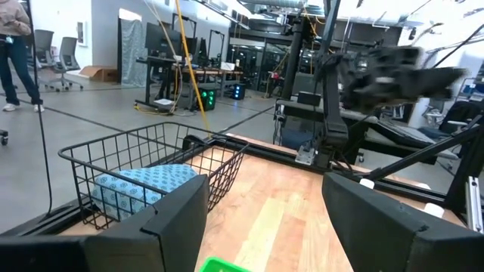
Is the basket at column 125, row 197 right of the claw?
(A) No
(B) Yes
A
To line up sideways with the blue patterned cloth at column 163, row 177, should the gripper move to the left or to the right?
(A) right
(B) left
B
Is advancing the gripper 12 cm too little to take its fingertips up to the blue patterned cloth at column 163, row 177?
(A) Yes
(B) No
A
